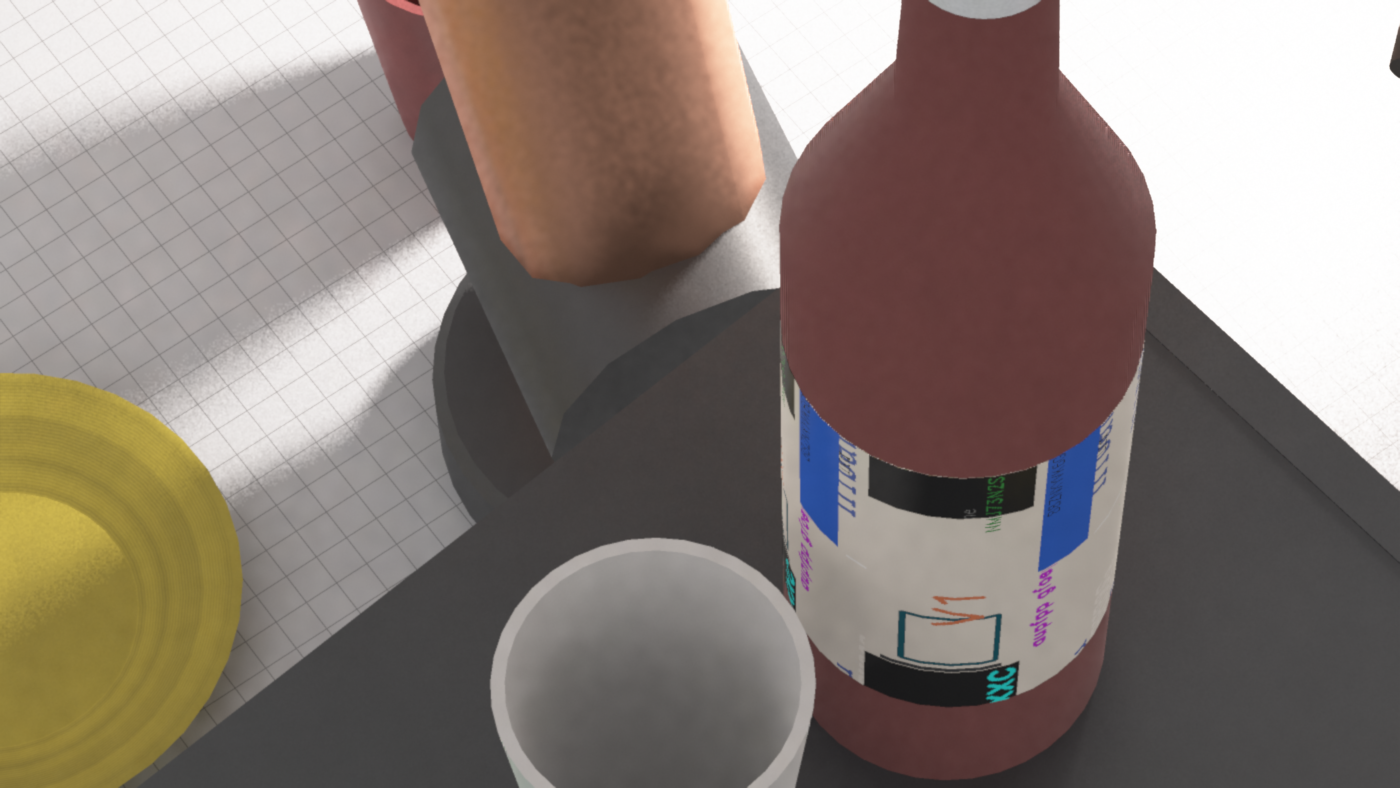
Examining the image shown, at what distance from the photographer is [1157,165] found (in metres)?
1.509

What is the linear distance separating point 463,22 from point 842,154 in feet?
1.037

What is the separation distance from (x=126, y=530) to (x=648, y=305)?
0.228m

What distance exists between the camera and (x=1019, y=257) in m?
0.885

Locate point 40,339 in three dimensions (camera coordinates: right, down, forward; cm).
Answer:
(-21.4, -1.8, 148.6)

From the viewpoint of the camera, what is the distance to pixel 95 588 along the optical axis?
1437mm

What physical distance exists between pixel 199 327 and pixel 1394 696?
1.750ft

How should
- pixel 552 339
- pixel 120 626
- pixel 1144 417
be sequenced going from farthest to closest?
1. pixel 120 626
2. pixel 552 339
3. pixel 1144 417

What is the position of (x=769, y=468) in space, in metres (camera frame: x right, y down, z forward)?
(0.017, 0.018, 1.107)

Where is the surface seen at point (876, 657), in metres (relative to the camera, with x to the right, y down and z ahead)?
(0.039, 0.059, 1.019)

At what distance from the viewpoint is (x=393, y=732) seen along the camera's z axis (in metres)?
1.075

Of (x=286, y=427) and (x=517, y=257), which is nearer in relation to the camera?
(x=517, y=257)

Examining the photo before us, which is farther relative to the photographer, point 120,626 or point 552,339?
point 120,626

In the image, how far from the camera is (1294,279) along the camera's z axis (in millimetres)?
1487

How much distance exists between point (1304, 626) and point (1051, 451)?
6.75 inches

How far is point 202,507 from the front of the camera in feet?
4.705

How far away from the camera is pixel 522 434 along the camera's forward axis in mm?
1425

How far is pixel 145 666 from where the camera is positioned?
1419 millimetres

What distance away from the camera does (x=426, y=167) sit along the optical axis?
1.379 m

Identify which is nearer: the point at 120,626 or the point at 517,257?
the point at 517,257

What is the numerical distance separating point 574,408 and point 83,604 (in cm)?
20.5

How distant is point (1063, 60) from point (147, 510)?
342 millimetres

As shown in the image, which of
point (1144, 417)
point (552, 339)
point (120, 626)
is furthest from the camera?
point (120, 626)
